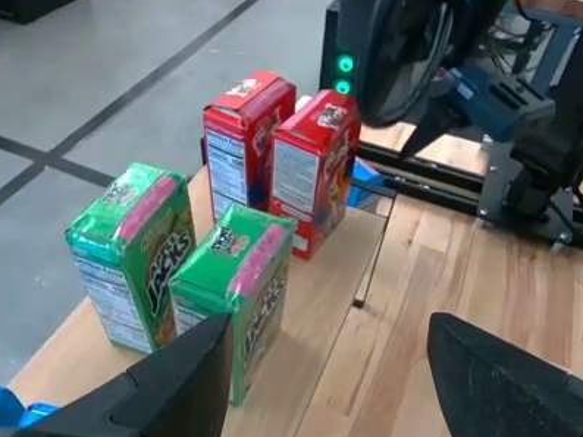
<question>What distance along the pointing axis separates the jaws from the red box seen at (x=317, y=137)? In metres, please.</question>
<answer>0.245 m along the approach axis.</answer>
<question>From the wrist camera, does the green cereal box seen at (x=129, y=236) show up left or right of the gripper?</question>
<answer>Going by the photo, left.</answer>
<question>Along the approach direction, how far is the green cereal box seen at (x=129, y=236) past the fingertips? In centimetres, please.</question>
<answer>Approx. 15.7 cm.</answer>
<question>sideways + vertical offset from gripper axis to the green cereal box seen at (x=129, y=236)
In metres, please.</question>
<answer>Move 0.103 m left and 0.027 m down.</answer>
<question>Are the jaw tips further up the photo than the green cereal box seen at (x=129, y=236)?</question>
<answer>No.</answer>
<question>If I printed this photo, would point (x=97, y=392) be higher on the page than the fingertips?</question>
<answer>No.</answer>
